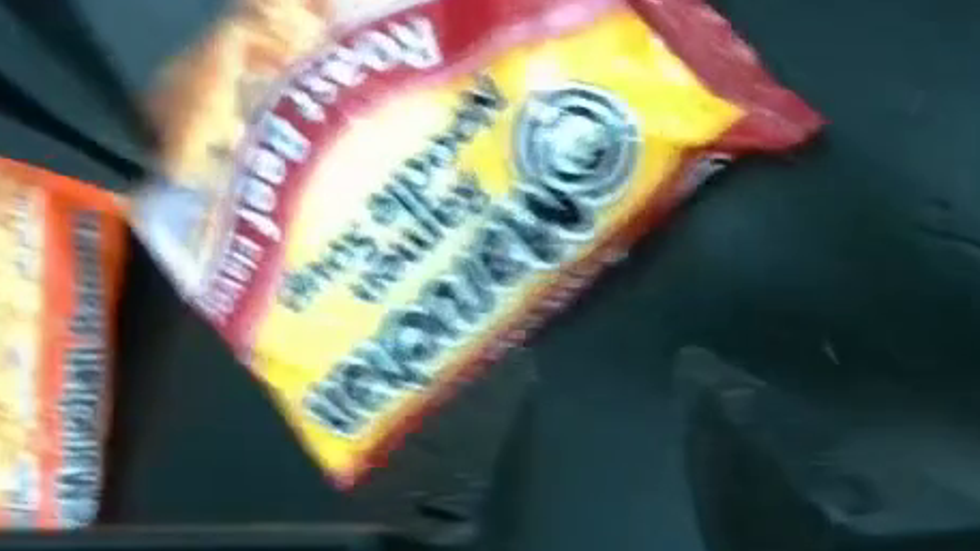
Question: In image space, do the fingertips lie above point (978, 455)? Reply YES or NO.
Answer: YES

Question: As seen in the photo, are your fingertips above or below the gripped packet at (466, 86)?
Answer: below

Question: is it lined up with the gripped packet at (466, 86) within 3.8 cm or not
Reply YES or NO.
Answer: NO

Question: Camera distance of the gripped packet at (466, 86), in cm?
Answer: 13.3

